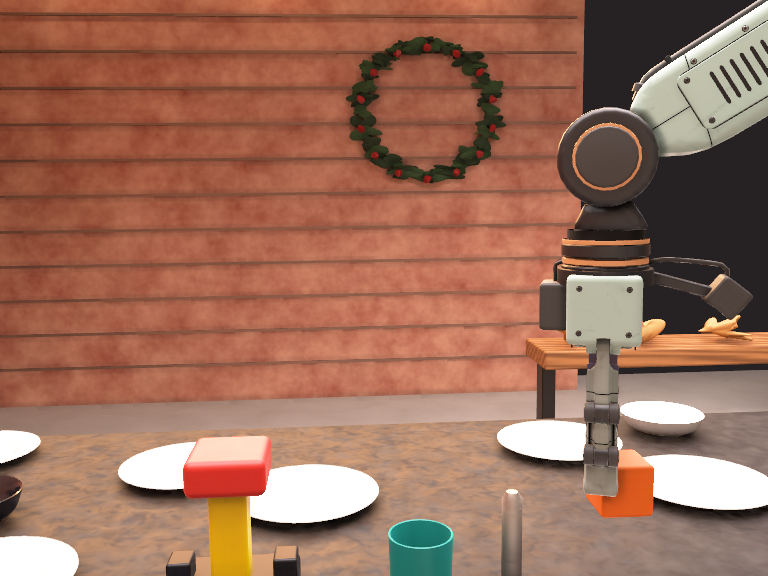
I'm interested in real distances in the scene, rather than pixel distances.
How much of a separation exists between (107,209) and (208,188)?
2.165ft

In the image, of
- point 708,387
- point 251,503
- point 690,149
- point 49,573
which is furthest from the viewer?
point 708,387

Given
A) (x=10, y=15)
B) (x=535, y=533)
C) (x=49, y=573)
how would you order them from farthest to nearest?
(x=10, y=15), (x=535, y=533), (x=49, y=573)

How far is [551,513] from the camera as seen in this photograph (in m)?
1.236

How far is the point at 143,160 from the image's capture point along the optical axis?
184.72 inches

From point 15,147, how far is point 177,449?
151.22 inches

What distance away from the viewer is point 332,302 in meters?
4.900

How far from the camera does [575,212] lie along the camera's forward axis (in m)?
4.950

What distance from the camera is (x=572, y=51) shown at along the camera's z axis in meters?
4.812

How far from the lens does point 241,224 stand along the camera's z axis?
15.735 feet

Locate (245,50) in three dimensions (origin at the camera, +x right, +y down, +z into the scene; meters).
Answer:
(-0.882, -1.512, 4.659)

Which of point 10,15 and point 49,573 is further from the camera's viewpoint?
point 10,15

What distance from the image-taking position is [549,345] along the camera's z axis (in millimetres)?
3214

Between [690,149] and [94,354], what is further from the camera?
[94,354]

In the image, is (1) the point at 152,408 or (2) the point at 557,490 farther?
(1) the point at 152,408

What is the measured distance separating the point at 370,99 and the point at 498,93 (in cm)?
83.4

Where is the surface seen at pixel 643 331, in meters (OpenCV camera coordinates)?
(1.122, 0.188, 3.166)

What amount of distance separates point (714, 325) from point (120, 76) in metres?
3.743

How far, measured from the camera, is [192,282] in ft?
15.802

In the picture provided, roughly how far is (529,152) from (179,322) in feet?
8.476

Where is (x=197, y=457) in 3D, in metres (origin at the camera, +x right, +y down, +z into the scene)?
(-0.220, 0.200, 0.863)

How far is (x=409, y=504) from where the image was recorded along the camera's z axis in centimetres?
128.0

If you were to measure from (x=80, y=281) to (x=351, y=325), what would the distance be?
1.788 metres
